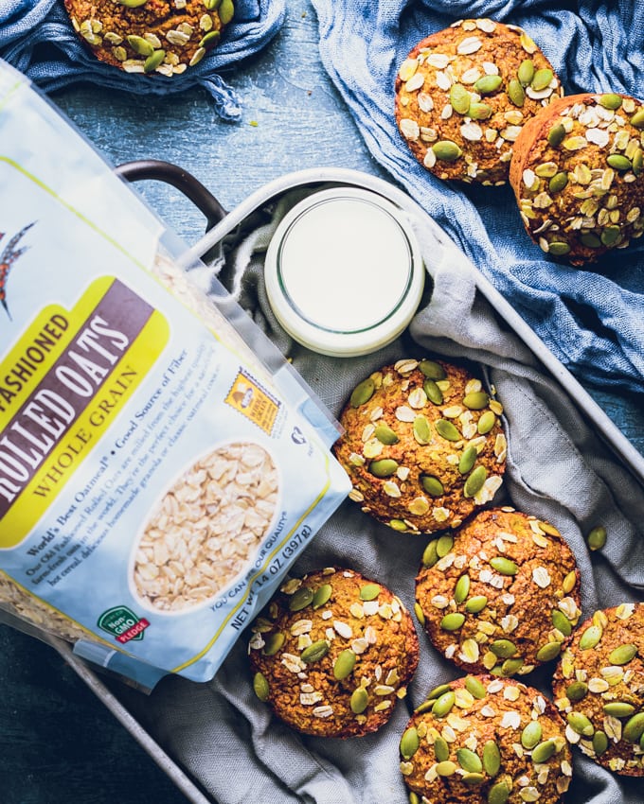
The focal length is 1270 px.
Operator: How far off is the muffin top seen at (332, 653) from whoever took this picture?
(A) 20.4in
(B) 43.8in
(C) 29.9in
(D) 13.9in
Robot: A
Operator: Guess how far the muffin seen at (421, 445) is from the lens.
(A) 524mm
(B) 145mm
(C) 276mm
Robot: A
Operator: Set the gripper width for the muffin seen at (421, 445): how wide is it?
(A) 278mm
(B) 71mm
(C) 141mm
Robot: B
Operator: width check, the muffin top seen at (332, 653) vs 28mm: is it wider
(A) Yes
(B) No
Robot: A
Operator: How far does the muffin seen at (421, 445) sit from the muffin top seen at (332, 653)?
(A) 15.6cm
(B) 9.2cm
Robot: B
